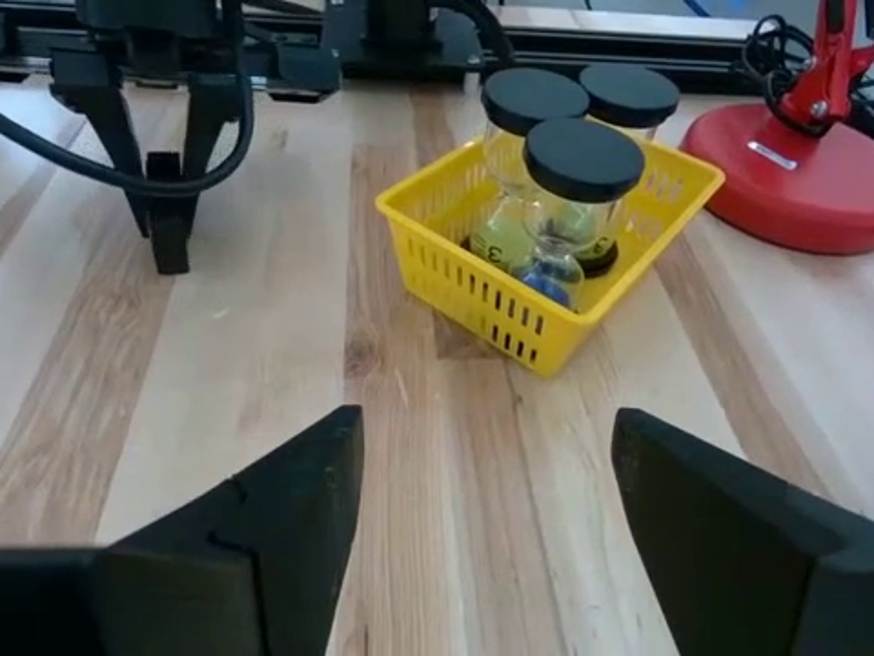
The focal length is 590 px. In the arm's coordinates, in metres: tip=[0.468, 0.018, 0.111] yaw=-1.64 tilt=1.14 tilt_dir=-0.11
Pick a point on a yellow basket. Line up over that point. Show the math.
Yellow basket: pixel (487, 290)
Going straight down, the gripper lands at: (439, 646)
Gap right in the picture: about 0.019 m
Gap up in the picture: about 0.134 m
Picture right, in the arm's axes = (cos(yaw), sin(yaw)) = (cos(-1.64), sin(-1.64)) = (-0.069, -0.998)
Picture up, in the arm's axes = (-sin(yaw), cos(yaw)) = (0.998, -0.069)
Move = gap right * picture right + gap up * picture up = 0.019 * (-0.069, -0.998) + 0.134 * (0.998, -0.069) = (0.132, -0.028) m
New position = tip + move = (0.468, 0.018) + (0.132, -0.028) = (0.600, -0.010) m
Distance to move = sqrt(0.132^2 + (-0.028)^2) = 0.135 m
Lined up to begin with (within 0.02 m)? 0.135 >= 0.02, so no
